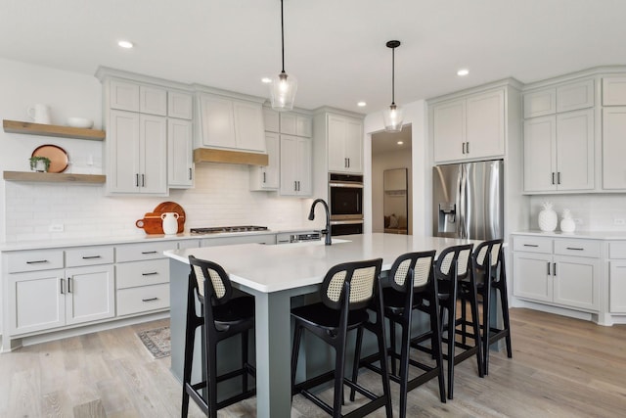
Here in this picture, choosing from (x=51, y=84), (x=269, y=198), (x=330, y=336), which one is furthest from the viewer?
(x=269, y=198)

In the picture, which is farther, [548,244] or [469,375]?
[548,244]

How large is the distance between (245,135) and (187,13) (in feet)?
6.66

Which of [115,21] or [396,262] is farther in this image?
[115,21]

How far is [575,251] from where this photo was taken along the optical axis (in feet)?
12.4

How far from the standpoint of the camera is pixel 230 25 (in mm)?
2922

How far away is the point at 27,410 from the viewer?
2166 millimetres

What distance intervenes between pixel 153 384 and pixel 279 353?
138 cm

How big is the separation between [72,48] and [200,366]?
2996mm

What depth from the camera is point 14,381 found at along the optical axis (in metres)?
2.54

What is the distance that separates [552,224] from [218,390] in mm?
4030

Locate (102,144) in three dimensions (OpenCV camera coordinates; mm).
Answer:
(-2301, -705, 3967)

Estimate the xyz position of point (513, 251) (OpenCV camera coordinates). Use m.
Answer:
(2.32, 0.49, 4.21)

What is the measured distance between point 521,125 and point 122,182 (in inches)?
183

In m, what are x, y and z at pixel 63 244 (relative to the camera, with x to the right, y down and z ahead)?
(-2.26, 0.32, 3.28)

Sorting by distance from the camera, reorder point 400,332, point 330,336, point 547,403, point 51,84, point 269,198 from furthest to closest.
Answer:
point 269,198 > point 51,84 > point 400,332 > point 547,403 > point 330,336

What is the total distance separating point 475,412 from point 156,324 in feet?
9.97

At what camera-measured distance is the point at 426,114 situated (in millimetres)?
4969

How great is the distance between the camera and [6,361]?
113 inches

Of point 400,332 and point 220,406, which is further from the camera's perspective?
point 400,332

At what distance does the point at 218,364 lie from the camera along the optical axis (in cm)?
215

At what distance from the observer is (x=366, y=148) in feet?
19.2

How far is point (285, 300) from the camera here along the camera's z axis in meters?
1.63
